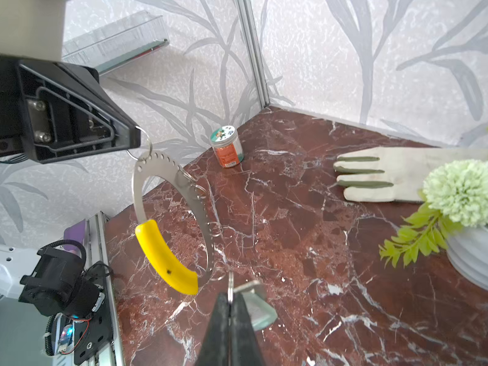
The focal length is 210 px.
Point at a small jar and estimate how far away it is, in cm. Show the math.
Position in the image: (225, 141)
Opposite edges: (214, 151), (240, 142)
Apparent size = √((240 - 214)² + (151 - 142)²) = 28 px
Actual size ≈ 7.8 cm
Depth = focal length · actual size / apparent size = 210 · 7.8 / 28 = 58.5 cm
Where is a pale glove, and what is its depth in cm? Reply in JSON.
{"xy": [389, 171], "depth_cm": 41.4}
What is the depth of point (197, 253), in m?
0.454
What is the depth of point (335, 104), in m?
0.627
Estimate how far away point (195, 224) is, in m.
0.515
